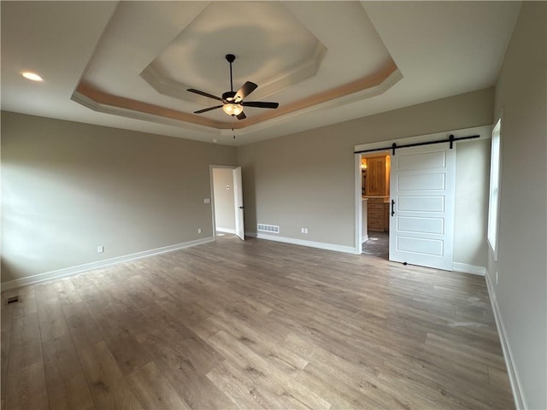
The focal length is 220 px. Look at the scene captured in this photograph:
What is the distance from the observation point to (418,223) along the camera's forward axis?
3850 millimetres

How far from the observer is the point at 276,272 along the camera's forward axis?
3.83m

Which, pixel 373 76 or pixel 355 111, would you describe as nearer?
pixel 373 76

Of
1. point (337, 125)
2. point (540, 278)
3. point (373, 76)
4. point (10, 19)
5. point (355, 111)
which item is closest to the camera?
point (540, 278)

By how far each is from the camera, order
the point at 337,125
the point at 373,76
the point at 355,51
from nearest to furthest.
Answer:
1. the point at 355,51
2. the point at 373,76
3. the point at 337,125

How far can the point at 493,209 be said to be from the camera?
119 inches

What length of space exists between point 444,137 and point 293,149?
9.80 feet

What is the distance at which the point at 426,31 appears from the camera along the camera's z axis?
195cm

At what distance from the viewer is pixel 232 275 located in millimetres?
3738

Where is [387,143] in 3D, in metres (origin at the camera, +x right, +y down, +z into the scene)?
(2.10, -1.12, 4.05)

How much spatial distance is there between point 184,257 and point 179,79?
11.3 feet

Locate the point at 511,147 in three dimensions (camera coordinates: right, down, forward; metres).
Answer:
(2.14, -0.52, 1.98)

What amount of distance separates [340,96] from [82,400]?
458 cm

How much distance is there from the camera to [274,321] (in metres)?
2.40

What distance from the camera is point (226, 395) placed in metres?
1.56

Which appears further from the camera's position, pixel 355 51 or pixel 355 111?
pixel 355 111

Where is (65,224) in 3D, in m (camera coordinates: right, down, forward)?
(-3.75, 0.35, 3.97)

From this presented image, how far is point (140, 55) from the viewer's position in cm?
252

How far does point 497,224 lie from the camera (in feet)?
8.05

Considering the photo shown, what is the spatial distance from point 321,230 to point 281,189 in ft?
5.06

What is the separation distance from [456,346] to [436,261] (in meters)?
2.09

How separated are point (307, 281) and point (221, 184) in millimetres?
5307
